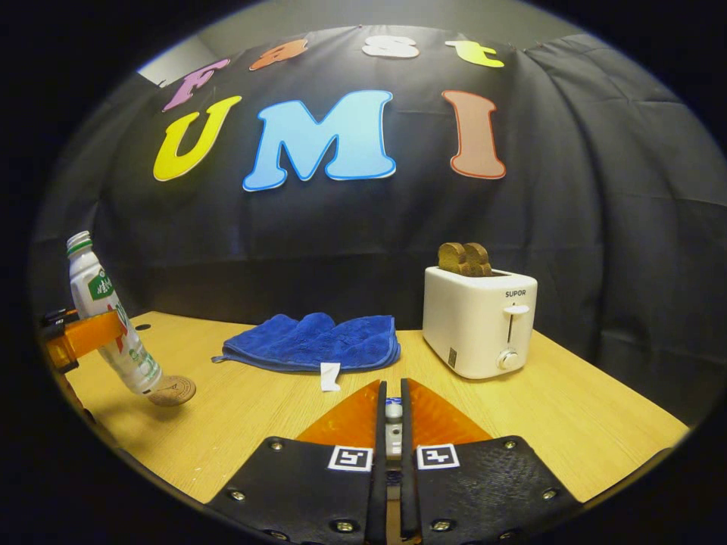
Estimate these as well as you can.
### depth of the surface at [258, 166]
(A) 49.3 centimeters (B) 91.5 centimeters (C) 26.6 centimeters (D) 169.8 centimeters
(A) 49.3 centimeters

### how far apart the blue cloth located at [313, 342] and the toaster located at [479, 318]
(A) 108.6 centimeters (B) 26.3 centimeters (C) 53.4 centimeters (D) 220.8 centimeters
(B) 26.3 centimeters

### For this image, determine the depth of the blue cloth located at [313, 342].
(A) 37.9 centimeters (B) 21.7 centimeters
(A) 37.9 centimeters

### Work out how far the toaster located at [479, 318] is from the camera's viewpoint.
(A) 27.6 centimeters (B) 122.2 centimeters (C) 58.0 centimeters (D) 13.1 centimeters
(A) 27.6 centimeters

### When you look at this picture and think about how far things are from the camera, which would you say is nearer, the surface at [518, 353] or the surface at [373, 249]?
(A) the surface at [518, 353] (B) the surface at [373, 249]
(A) the surface at [518, 353]

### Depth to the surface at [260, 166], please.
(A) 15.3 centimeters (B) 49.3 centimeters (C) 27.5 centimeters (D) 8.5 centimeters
(B) 49.3 centimeters

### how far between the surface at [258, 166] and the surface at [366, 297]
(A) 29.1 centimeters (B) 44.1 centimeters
(B) 44.1 centimeters

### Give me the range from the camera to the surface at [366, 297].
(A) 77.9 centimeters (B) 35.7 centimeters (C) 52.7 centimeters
(C) 52.7 centimeters

